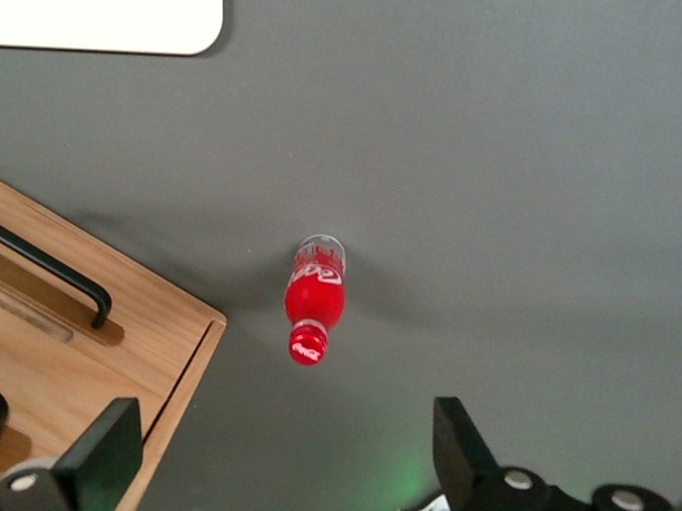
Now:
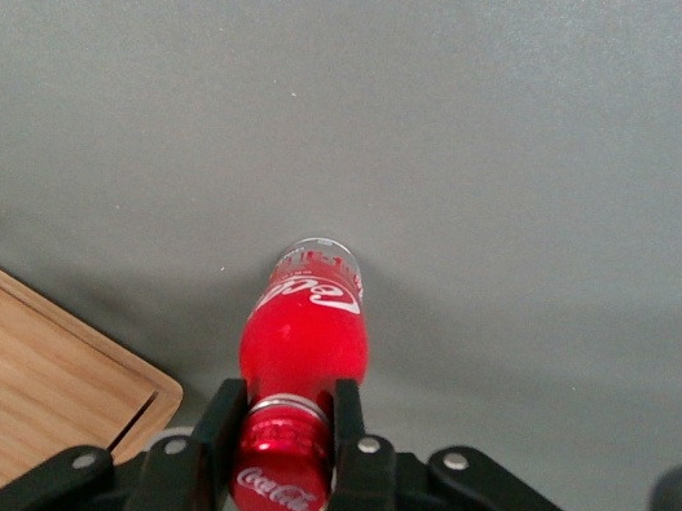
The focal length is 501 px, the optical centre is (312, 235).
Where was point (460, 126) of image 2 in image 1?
[386, 171]
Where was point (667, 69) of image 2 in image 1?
[500, 143]
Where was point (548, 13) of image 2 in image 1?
[435, 111]
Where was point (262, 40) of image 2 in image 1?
[273, 122]
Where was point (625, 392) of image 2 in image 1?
[480, 319]
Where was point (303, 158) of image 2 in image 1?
[297, 188]
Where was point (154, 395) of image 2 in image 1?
[212, 321]
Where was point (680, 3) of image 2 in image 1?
[507, 108]
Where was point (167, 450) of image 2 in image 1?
on the gripper
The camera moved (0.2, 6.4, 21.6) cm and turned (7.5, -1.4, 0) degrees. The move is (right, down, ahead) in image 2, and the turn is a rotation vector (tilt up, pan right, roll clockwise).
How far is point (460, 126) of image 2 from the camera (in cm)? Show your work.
Match in image 1: (386, 171)
Lens distortion: small
Without the rotation = (386, 171) rotated by (-7.5, 1.4, 0) degrees = (398, 237)
Shift in y = 237 - 126 = 111 px
Pixels from centre = 237 - 235 = 2 px
Depth = (focal length * move down - pixels from centre * move ahead) / shift = (501 * 6.4 - 2 * 21.6) / 111 = (3206.4 - 43.2) / 111 = 3163.2 / 111 = 28.5 cm
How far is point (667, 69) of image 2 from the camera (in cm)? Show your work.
Match in image 1: (500, 143)
Lens distortion: small
Without the rotation = (500, 143) rotated by (-7.5, 1.4, 0) degrees = (511, 209)
Shift in x = 511 - 667 = -156 px
Pixels from centre = 511 - 312 = 199 px
Depth = (focal length * move right - pixels from centre * move ahead) / shift = (501 * 0.2 - 199 * 21.6) / (-156) = (100.2 - 4298.4) / (-156) = -4198.2 / (-156) = 26.9 cm
